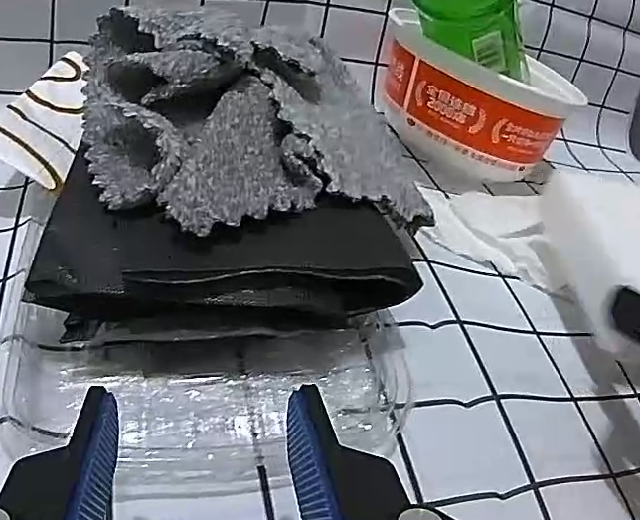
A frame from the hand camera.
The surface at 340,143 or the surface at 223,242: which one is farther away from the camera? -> the surface at 340,143
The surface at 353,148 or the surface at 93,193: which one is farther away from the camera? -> the surface at 353,148
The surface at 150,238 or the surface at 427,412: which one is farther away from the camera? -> the surface at 427,412
